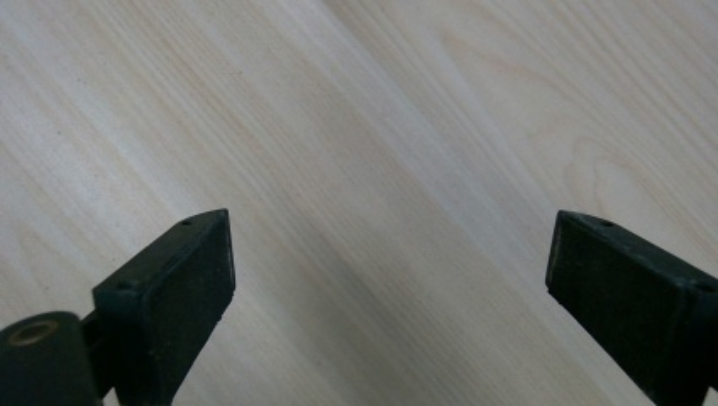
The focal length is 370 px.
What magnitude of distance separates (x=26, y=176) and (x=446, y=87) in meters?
0.164

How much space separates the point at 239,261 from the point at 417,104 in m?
0.095

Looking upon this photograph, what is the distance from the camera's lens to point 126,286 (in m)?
0.061

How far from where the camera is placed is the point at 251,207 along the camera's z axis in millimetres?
141

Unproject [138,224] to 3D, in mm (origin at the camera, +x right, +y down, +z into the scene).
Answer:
(-81, 8, 135)

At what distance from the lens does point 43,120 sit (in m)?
0.135

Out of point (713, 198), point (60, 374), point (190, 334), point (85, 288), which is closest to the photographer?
point (60, 374)

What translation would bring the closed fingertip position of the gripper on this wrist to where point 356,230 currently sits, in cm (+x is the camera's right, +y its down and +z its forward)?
(-1.0, 0.5, 3.2)

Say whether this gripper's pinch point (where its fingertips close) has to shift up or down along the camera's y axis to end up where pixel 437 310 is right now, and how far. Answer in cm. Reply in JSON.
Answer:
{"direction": "down", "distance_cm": 3.6}

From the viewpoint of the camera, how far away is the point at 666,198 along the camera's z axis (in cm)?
16.3

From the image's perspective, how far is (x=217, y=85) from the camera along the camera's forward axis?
0.145 meters

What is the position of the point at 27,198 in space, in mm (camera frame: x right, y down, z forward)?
(-119, -1, 131)

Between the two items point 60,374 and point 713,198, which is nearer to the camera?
point 60,374

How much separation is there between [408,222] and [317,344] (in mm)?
58

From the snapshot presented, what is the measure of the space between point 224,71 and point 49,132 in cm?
6.7

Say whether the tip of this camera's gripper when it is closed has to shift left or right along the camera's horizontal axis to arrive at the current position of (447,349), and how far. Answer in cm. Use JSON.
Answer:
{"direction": "right", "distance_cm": 2.6}

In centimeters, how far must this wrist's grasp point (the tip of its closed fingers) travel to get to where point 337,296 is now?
4.4

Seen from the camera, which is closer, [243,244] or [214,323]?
[214,323]

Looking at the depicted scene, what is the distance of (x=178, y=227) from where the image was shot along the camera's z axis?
0.083 meters

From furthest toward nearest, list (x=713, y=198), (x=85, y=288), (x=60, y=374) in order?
(x=713, y=198) > (x=85, y=288) > (x=60, y=374)

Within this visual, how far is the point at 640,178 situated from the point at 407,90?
0.366ft

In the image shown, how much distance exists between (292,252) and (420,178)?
0.194 feet

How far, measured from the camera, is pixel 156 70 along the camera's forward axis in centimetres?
14.3

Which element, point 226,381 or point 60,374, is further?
point 226,381

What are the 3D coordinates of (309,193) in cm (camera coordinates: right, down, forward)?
(-1.9, -0.3, 14.4)

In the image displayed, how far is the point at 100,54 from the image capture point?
0.141 m

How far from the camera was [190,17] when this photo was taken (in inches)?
5.78
